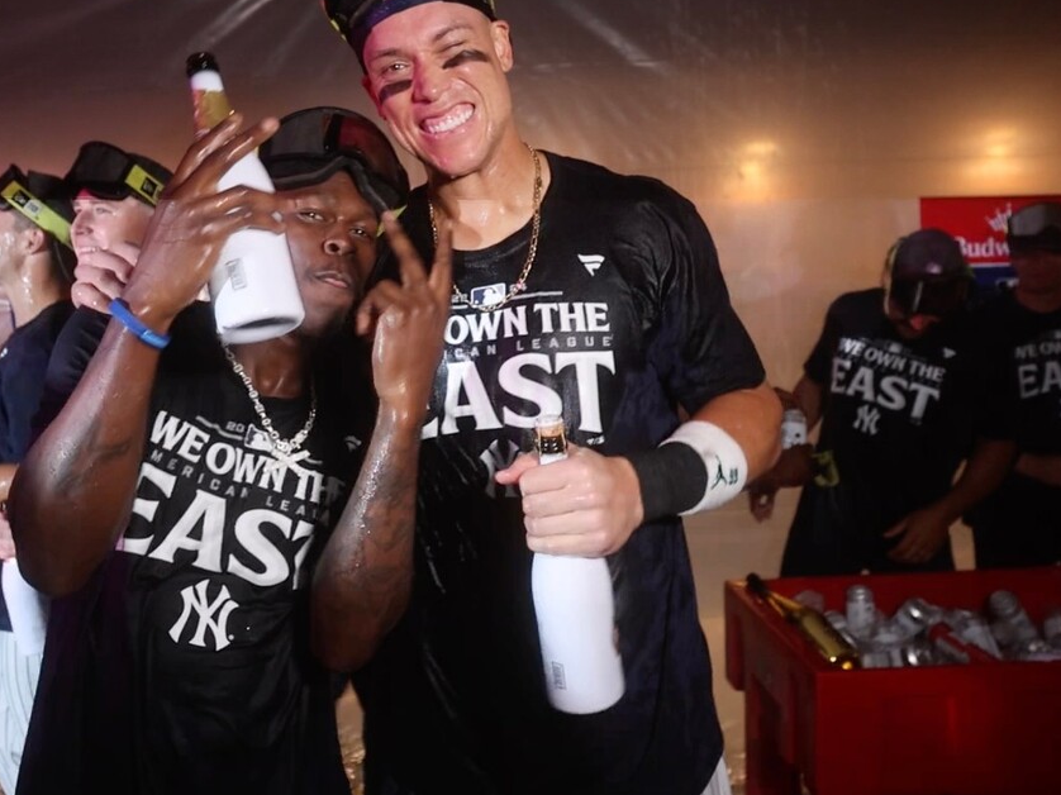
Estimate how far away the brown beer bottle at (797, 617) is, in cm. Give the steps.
Edges: (752, 573), (858, 667)
True span ≈ 34.7 cm
Span in pixels = √((858 − 752)² + (667 − 573)²) = 142 px
Focal length ≈ 910 px
Depth = focal length × true span ÷ span in pixels = 910 × 34.7 ÷ 142 = 222.4 cm
